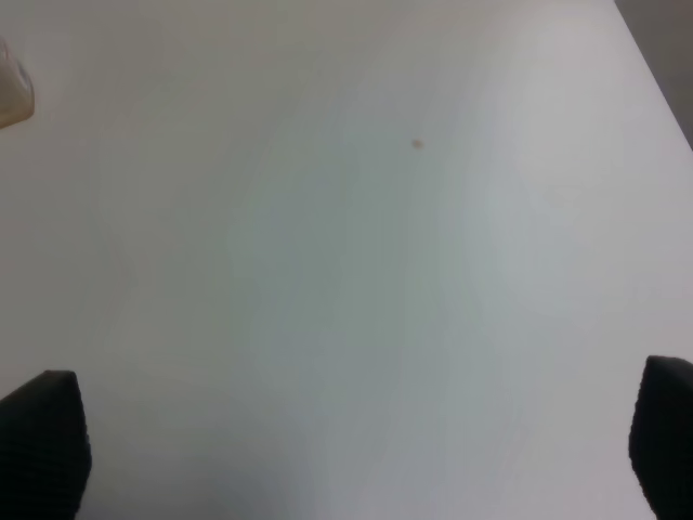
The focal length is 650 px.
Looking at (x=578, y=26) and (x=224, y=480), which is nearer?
(x=224, y=480)

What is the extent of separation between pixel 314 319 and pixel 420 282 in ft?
0.223

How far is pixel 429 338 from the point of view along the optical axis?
1.222 ft

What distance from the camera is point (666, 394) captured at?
0.365ft

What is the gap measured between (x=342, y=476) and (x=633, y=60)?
0.373 m

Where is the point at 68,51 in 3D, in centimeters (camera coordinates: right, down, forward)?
(-21.4, -16.5, 51.2)

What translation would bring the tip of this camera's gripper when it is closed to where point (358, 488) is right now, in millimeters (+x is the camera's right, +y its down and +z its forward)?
(3, 82, 210)

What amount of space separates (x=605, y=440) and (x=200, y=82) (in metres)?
0.364

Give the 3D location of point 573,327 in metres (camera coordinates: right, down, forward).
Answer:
(0.131, 0.036, 0.375)

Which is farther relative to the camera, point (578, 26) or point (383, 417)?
point (578, 26)

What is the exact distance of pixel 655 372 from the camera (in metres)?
0.120

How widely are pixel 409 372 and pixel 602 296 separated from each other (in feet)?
0.409

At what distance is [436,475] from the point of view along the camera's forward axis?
332 millimetres

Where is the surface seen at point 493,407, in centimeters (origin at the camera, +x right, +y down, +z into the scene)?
(8.0, 7.7, 35.0)

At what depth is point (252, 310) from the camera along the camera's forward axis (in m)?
0.386

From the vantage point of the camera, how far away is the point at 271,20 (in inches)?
20.74

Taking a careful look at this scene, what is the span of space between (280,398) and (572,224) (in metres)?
0.211

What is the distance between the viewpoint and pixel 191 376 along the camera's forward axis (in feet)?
1.198

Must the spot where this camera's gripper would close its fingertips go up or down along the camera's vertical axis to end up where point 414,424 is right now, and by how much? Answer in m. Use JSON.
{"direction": "down", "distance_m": 0.054}

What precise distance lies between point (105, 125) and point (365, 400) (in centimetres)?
27.6

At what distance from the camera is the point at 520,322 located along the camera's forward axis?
14.86 inches

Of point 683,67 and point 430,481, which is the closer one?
point 430,481

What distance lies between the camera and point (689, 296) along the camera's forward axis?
1.266 feet

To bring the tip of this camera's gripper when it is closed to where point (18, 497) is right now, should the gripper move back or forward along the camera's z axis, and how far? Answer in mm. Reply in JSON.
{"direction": "back", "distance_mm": 23}

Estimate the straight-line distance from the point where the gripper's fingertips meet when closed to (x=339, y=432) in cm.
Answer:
23.2
